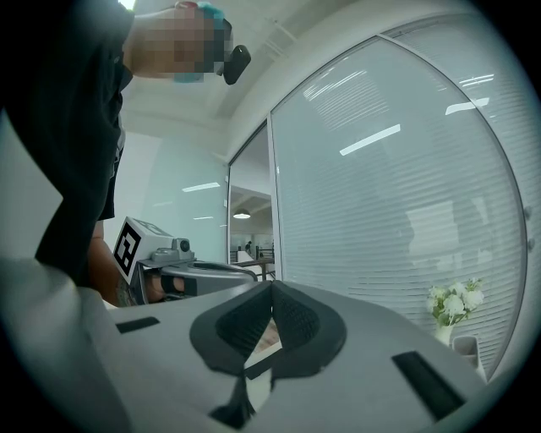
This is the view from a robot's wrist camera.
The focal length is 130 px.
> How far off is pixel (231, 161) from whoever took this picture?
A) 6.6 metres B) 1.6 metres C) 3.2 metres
B)
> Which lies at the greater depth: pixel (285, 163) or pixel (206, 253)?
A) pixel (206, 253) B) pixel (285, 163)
A)
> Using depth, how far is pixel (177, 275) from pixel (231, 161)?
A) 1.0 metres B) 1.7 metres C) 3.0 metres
B)
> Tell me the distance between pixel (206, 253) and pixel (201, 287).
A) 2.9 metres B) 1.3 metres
B)
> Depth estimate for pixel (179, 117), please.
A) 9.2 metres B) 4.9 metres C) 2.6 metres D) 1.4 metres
D)
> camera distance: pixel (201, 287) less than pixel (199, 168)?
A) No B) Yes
B)
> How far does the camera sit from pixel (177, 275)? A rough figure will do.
0.1 metres
